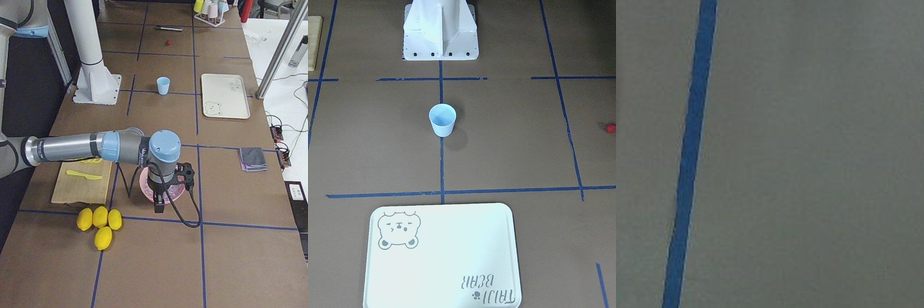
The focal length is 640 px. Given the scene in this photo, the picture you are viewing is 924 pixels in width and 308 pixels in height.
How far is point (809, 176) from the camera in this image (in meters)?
0.39

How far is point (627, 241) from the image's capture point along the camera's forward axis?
372mm

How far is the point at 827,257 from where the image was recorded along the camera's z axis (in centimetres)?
39.4

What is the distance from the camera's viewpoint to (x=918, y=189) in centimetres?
39.7

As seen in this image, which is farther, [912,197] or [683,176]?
[912,197]

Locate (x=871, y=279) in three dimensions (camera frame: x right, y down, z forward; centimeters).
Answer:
(5.8, 7.3, 40.1)

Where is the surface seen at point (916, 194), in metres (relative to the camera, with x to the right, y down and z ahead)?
(0.084, 0.023, 0.398)

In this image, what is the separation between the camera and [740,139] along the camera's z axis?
14.77 inches

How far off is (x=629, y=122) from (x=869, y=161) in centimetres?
14.1

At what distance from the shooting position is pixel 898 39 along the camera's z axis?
0.38 metres

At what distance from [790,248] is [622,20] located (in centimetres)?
16.6

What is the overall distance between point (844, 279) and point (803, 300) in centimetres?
2.7

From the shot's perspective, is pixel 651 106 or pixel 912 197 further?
pixel 912 197

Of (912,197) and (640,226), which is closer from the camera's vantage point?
(640,226)

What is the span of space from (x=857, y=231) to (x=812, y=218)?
0.03 m

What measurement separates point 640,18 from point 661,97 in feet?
0.15

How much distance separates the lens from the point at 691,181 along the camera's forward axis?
37.4cm

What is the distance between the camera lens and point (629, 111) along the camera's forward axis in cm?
36.1

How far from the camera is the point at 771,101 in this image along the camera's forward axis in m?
0.38

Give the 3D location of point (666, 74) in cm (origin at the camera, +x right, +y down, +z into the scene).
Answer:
(-5.9, -4.6, 36.2)

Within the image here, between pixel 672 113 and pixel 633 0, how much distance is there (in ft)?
0.22
